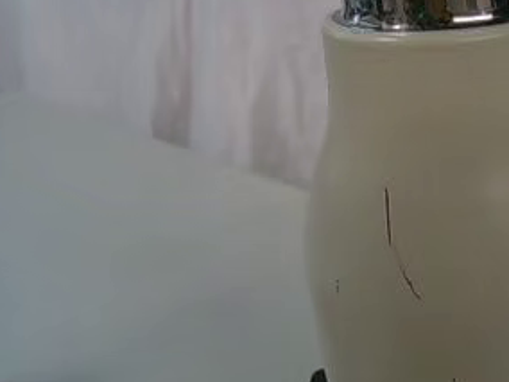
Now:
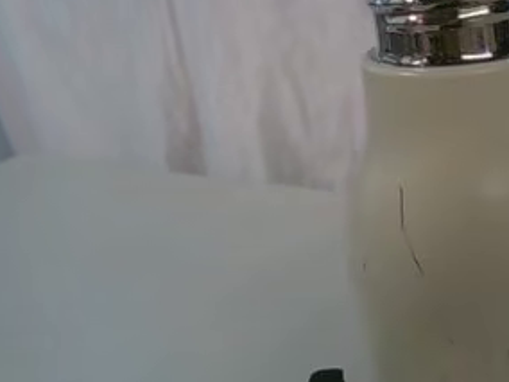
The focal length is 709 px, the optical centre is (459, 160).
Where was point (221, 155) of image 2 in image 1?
[208, 129]
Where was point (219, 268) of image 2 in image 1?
[197, 249]
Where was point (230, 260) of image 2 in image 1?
[208, 243]
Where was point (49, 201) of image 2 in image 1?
[30, 146]
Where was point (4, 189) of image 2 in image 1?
out of view
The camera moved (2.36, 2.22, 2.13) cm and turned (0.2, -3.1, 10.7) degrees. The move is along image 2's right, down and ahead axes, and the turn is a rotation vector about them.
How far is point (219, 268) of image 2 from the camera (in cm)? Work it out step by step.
In image 1: (197, 249)
Lens distortion: small
With the camera's turn undone = (197, 249) rotated by (-0.2, 3.1, -10.7) degrees = (260, 293)
Disparity in x = 260 − 219 = 41 px
Pixels from centre = 260 − 459 = -199 px
Depth = (focal length × move right − pixels from centre × move ahead) ÷ disparity = (709 × 2.36 − (-199) × 2.13) ÷ 41 = (1673.24 − (-423.87)) ÷ 41 = 2097.11 ÷ 41 = 51.1 cm
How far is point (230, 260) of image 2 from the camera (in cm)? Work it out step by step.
In image 1: (208, 243)
Lens distortion: small
With the camera's turn undone = (208, 243) rotated by (-0.2, 3.1, -10.7) degrees = (270, 285)
Disparity in x = 270 − 230 = 40 px
Pixels from centre = 270 − 459 = -189 px
Depth = (focal length × move right − pixels from centre × move ahead) ÷ disparity = (709 × 2.36 − (-189) × 2.13) ÷ 40 = (1673.24 − (-402.57)) ÷ 40 = 2075.81 ÷ 40 = 51.9 cm
